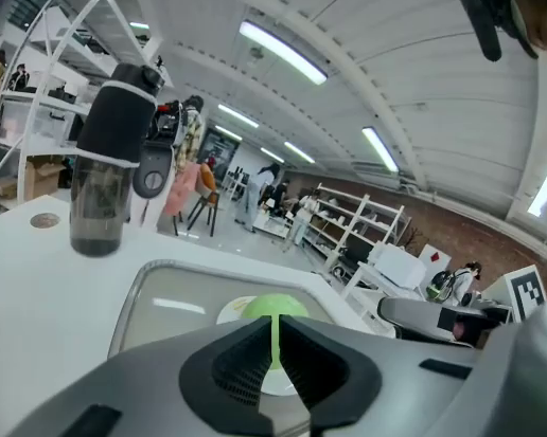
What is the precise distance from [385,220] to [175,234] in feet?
13.439

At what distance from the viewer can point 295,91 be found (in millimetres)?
2717

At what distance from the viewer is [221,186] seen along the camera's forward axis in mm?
5586

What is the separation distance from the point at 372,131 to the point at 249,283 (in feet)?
9.398

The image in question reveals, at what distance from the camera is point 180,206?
5.647 feet

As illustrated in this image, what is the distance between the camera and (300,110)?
3328 millimetres

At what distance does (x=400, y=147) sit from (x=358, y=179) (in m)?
2.268

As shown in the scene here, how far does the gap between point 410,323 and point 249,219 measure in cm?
328.8

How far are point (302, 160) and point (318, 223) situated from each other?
2419 mm

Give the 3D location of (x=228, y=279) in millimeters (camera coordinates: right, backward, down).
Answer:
(-85, -281, 114)

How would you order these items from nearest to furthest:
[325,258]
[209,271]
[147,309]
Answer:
1. [147,309]
2. [209,271]
3. [325,258]

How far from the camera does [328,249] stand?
4.139 m

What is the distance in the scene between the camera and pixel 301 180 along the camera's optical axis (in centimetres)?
635.0

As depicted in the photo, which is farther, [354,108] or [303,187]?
[303,187]

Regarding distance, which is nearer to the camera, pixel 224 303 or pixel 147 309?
pixel 147 309

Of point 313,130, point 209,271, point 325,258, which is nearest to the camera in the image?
point 209,271

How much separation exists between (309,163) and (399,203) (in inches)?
126.97

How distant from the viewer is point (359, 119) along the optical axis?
2.541m

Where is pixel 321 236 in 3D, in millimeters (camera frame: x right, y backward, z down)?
(1432, -4619, 524)

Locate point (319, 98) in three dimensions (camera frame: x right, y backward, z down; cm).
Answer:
(84.4, -260.5, -225.7)

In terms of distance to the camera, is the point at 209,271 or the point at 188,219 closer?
the point at 209,271

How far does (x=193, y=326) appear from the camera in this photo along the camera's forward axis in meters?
0.155

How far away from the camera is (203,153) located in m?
5.195
